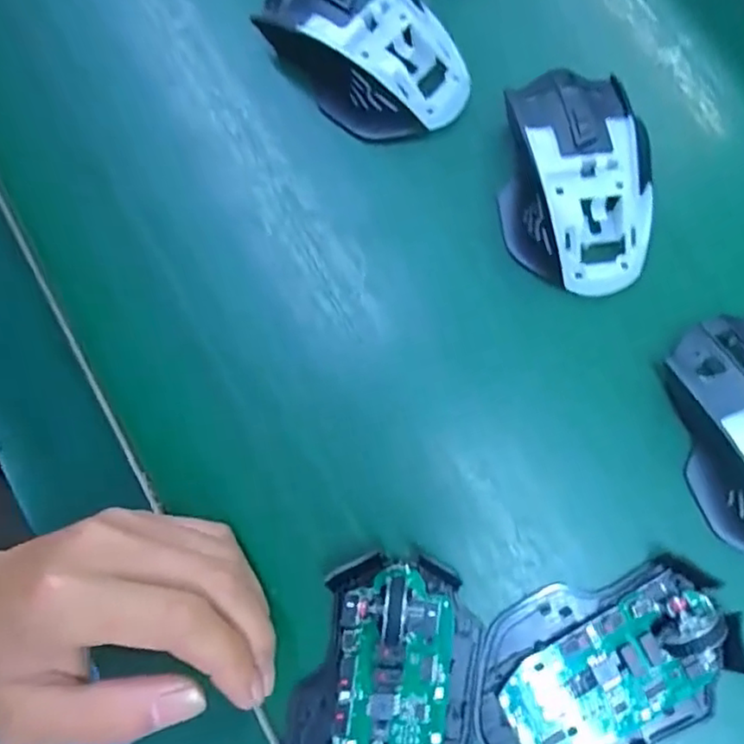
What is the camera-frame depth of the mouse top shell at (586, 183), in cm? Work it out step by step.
Opposite edges: (577, 73), (577, 296)
Physical size across the line of sight ≈ 10.7 cm
Apparent size = 296 − 73 = 223 px
Focal length ≈ 630 px
Distance = focal length × physical size / apparent size = 630 × 10.7 / 223 = 30.2 cm
